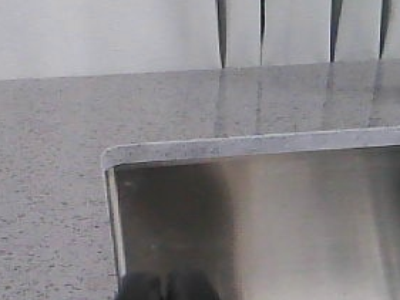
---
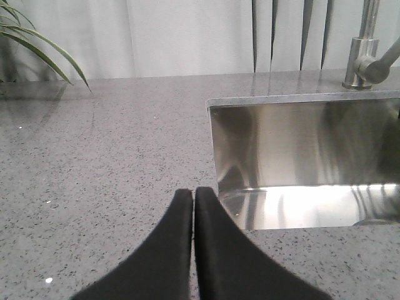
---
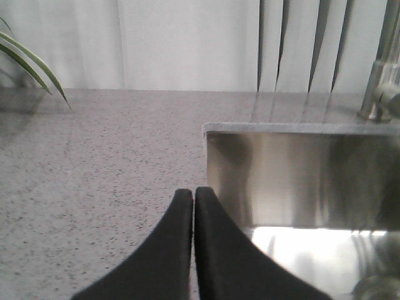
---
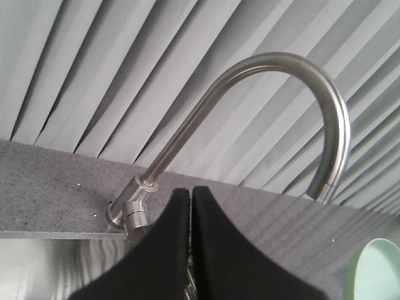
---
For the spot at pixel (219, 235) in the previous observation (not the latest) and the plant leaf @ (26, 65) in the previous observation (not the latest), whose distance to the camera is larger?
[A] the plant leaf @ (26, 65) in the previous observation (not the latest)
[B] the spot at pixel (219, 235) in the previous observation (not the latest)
[A]
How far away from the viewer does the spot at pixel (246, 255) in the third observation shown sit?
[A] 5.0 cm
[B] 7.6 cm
[B]
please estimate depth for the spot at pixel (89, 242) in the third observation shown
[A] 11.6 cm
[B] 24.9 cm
[B]
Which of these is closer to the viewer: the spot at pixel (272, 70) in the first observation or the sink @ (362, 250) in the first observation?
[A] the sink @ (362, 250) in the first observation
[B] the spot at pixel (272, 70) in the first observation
[A]
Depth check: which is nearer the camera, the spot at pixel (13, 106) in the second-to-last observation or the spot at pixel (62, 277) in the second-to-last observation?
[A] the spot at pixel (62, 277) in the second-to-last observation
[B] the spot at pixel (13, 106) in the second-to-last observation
[A]
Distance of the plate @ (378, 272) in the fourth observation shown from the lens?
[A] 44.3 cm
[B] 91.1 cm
[A]
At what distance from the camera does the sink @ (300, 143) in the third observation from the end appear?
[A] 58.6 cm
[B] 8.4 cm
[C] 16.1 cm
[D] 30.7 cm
[A]
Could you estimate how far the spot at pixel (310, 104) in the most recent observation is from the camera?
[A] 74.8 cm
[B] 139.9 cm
[A]
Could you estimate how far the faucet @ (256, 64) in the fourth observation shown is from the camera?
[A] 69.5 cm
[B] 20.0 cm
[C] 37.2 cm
[C]
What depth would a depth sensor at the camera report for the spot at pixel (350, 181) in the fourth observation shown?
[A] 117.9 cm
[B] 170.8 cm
[A]
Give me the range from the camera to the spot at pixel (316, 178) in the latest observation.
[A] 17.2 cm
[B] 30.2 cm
[B]
